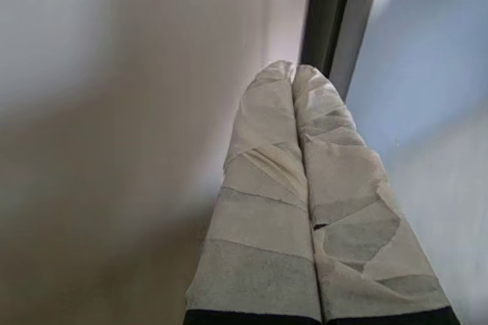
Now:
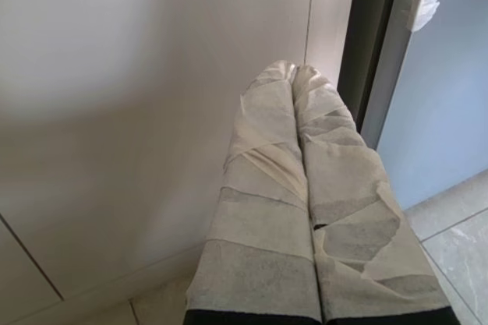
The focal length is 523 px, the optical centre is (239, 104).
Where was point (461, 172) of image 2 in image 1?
[420, 131]
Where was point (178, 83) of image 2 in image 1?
[136, 75]
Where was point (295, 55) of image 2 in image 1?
[255, 36]
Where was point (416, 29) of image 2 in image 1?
[374, 8]
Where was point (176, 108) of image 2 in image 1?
[136, 99]
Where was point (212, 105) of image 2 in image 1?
[172, 92]
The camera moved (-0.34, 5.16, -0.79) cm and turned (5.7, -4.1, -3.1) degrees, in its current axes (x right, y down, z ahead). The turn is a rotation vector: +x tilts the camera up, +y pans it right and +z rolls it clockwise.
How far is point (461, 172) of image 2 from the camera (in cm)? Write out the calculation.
In image 1: (420, 131)
Lens distortion: small
Without the rotation = (420, 131) rotated by (-5.7, 4.1, 3.1) degrees = (462, 196)
Shift in y = 196 − 172 = 24 px
Pixels from centre = 196 − 104 = 92 px
Depth = (focal length × move down − pixels from centre × move ahead) / shift = (523 × 5.16 − 92 × (-0.79)) / 24 = (2698.68 − (-72.68)) / 24 = 2771.36 / 24 = 115.5 cm
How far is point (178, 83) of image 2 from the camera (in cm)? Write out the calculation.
In image 1: (136, 75)
Lens distortion: small
Without the rotation = (136, 75) rotated by (-5.7, 4.1, 3.1) degrees = (175, 123)
Shift in y = 123 − 83 = 40 px
Pixels from centre = 123 − 104 = 19 px
Depth = (focal length × move down − pixels from centre × move ahead) / shift = (523 × 5.16 − 19 × (-0.79)) / 40 = (2698.68 − (-15.01)) / 40 = 2713.69 / 40 = 67.8 cm
